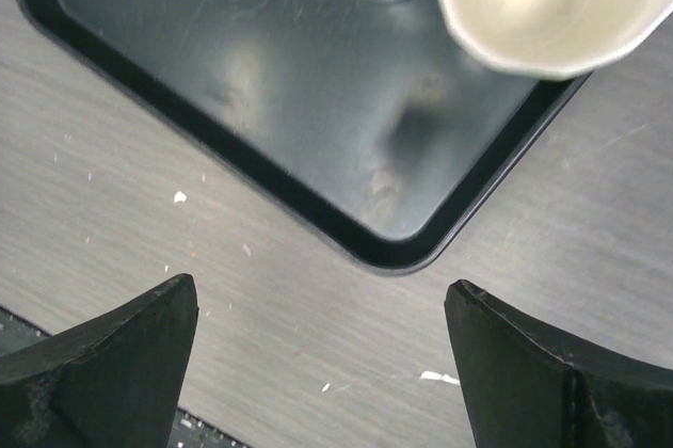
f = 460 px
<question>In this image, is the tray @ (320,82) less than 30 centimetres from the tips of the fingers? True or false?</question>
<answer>True.</answer>
